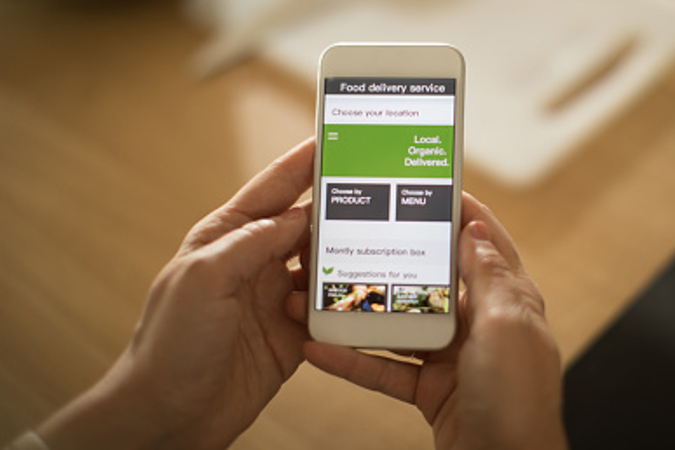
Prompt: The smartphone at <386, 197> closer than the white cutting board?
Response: Yes

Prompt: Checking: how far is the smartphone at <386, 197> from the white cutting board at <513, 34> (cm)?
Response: Best guess: 32.3 centimetres.

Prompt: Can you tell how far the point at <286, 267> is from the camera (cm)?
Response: It's 64.6 centimetres away.

